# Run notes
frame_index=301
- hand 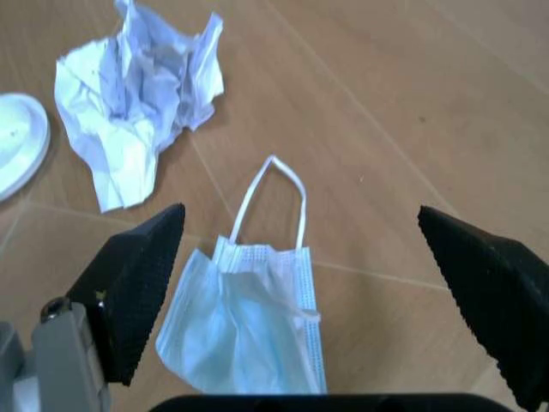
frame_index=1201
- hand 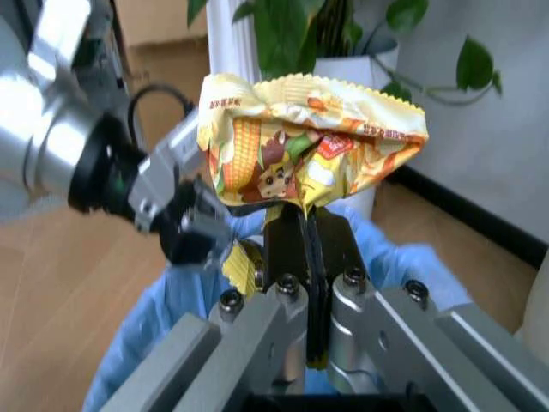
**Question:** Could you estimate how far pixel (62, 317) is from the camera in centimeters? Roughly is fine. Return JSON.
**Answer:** {"result_cm": 73}

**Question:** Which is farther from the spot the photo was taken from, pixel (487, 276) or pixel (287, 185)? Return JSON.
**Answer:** {"result": "pixel (487, 276)"}

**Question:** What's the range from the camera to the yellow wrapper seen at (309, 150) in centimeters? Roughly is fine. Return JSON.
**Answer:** {"result_cm": 12}

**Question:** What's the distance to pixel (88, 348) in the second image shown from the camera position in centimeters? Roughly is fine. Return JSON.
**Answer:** {"result_cm": 67}

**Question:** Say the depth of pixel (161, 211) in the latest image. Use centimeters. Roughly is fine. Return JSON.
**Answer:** {"result_cm": 22}

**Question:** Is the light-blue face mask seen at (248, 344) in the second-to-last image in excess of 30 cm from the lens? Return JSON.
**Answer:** {"result": false}

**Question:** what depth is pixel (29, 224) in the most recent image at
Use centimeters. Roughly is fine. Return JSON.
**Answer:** {"result_cm": 103}

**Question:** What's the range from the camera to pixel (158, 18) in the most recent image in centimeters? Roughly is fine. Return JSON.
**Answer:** {"result_cm": 100}

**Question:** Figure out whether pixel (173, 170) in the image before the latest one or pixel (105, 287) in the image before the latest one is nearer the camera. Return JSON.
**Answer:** {"result": "pixel (105, 287) in the image before the latest one"}

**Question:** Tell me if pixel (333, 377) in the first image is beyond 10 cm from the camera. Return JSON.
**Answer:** {"result": true}

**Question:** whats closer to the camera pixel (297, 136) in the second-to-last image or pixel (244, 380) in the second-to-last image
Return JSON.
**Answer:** {"result": "pixel (244, 380) in the second-to-last image"}

